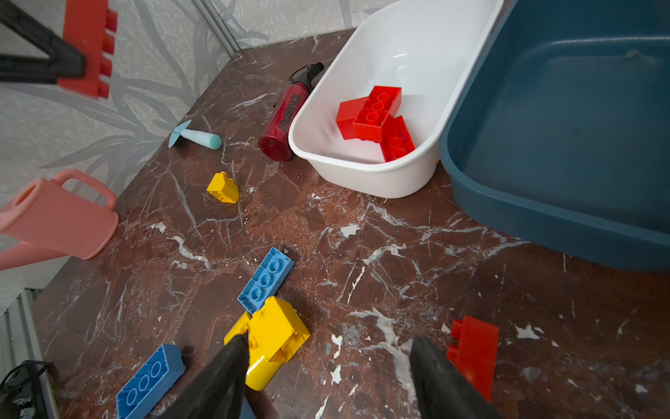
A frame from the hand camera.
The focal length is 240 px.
**Moving the yellow lego at (222, 188) so it sits at the teal-blue container at (555, 140): farther from the camera, or closer to the camera?**
Closer

**Considering only up and down in the image, which one takes the gripper away from the red lego at (350, 108)?**
Down

**To head to the yellow lego at (222, 188), should the red lego at (350, 108) move down or up in the image?**
Down

